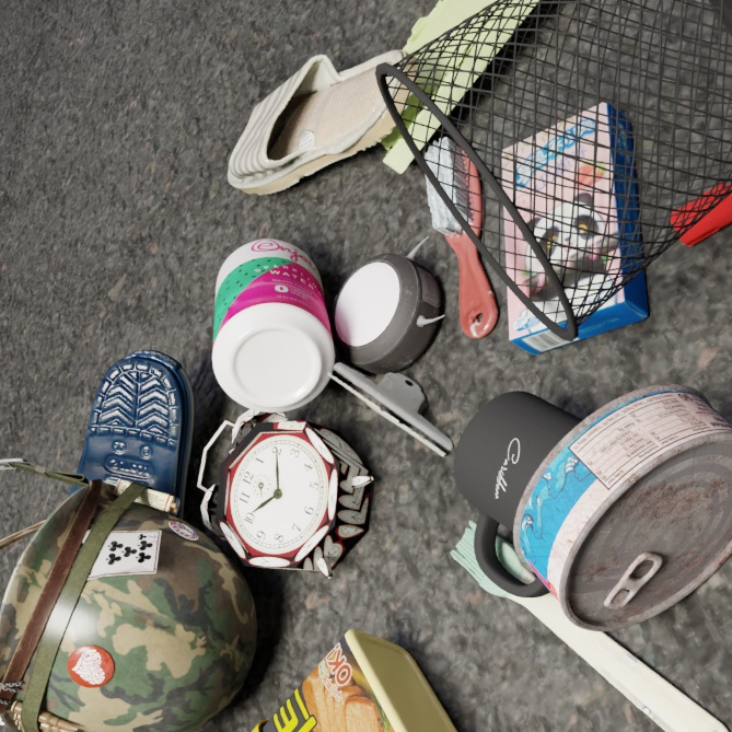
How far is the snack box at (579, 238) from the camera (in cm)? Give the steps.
Edges: (559, 123), (580, 339)
Physical size ≈ 14.5 cm
Size in pixels = sqrt((580 - 559)^2 + (339 - 123)^2) = 217 px
Focal length ≈ 1000 px
Depth = focal length * physical size / size in pixels = 1000 * 14.5 / 217 = 66.8 cm
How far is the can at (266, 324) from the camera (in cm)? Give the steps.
Edges: (273, 238), (273, 412)
Physical size ≈ 13.6 cm
Size in pixels = 412 - 238 = 174 px
Depth = focal length * physical size / size in pixels = 1000 * 13.6 / 174 = 78.2 cm
